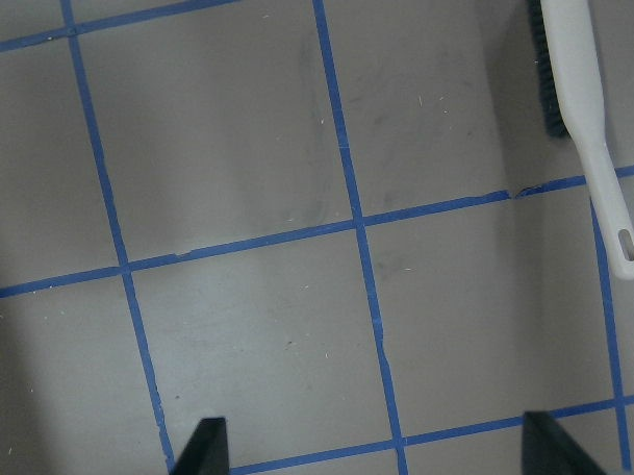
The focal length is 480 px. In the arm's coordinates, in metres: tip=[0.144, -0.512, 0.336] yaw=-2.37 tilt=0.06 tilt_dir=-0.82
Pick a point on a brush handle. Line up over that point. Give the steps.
Brush handle: pixel (567, 23)
Spot straight below the gripper: (350, 293)
Error right in the picture ≈ 0.193 m
Error up in the picture ≈ 0.239 m
Picture right, in the arm's axes = (cos(yaw), sin(yaw)) = (cos(-2.37), sin(-2.37)) = (-0.717, -0.697)
Picture up, in the arm's axes = (-sin(yaw), cos(yaw)) = (0.697, -0.717)
Move = error right × picture right + error up × picture up = 0.193 × (-0.717, -0.697) + 0.239 × (0.697, -0.717) = (0.028, -0.306) m
Target = tip + move = (0.144, -0.512) + (0.028, -0.306) = (0.172, -0.818) m
Distance to move = √(0.028² + (-0.306)²) = 0.307 m
Lined up before moving (within 0.02 m)? 0.307 ≥ 0.02, so no
